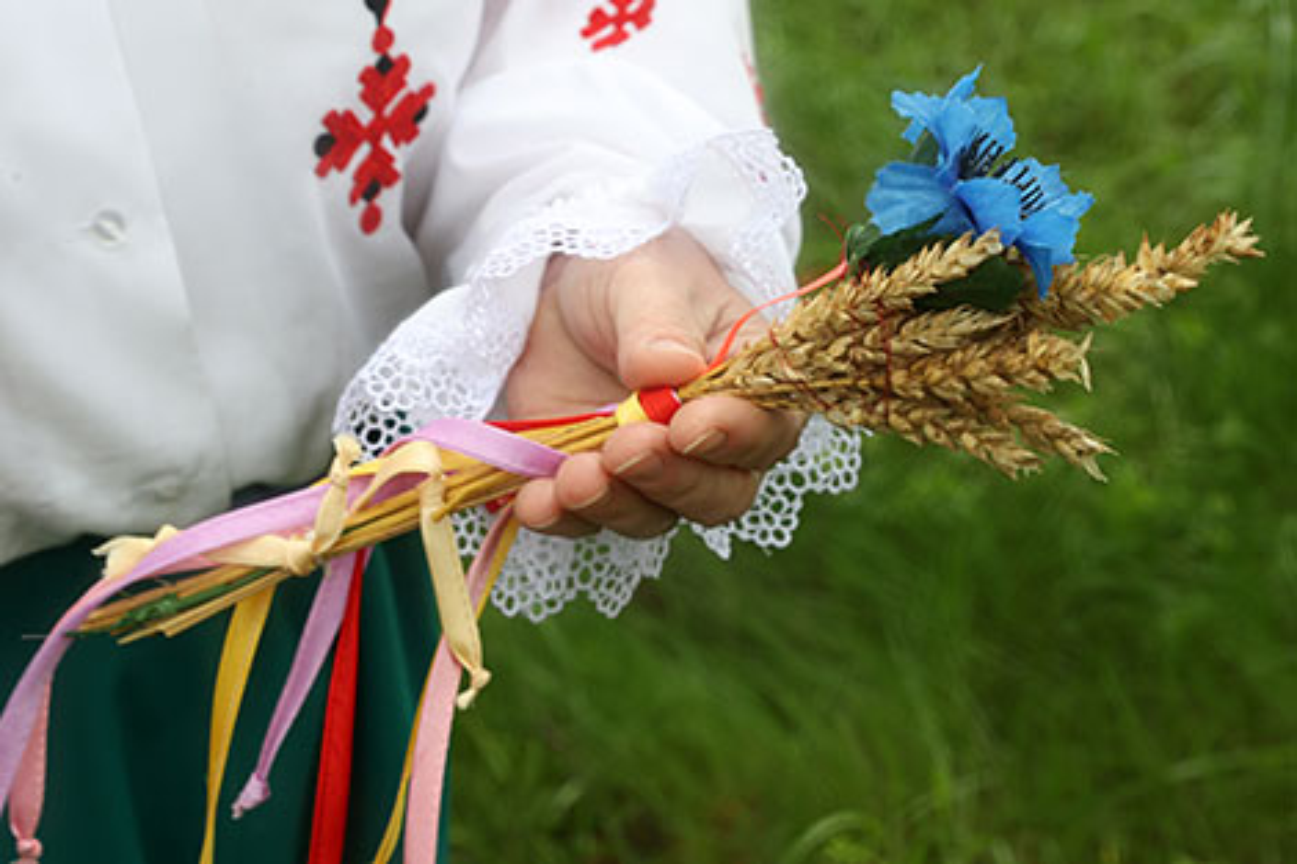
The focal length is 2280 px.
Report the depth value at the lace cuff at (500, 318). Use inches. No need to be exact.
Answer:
approximately 27 inches
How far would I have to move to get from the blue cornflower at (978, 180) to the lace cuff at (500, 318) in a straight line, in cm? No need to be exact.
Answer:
approximately 19 centimetres
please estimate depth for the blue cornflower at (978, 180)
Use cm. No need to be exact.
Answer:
approximately 56 centimetres
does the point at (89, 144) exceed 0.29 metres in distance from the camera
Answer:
yep
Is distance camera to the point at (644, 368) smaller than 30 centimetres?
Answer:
nope
